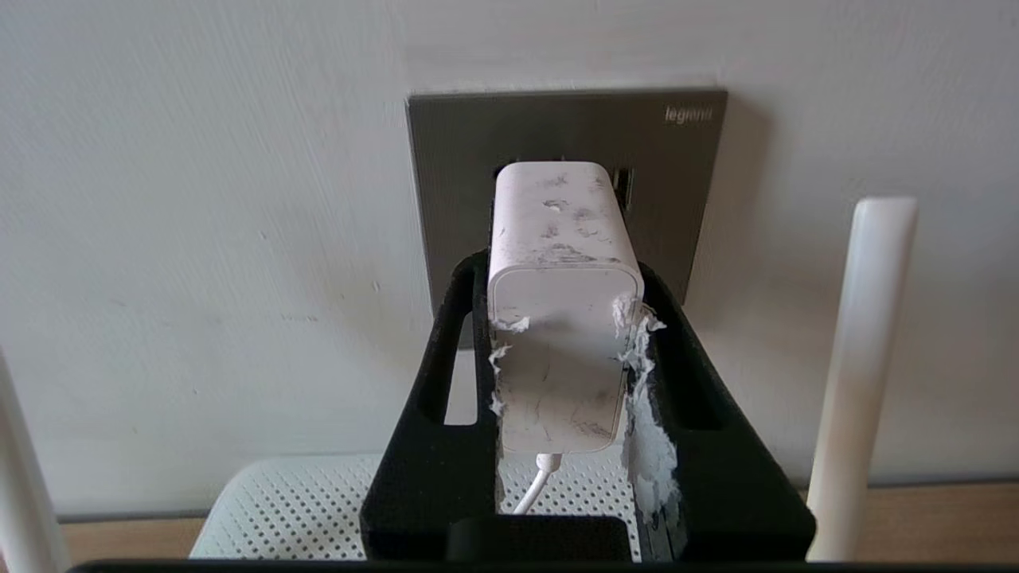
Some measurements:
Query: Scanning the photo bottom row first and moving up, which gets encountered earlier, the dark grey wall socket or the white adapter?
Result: the white adapter
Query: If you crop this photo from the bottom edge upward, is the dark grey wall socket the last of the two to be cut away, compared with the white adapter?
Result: yes
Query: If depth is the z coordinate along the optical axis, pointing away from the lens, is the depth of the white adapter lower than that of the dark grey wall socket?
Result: yes
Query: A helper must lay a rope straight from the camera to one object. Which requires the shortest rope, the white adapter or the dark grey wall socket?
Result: the white adapter
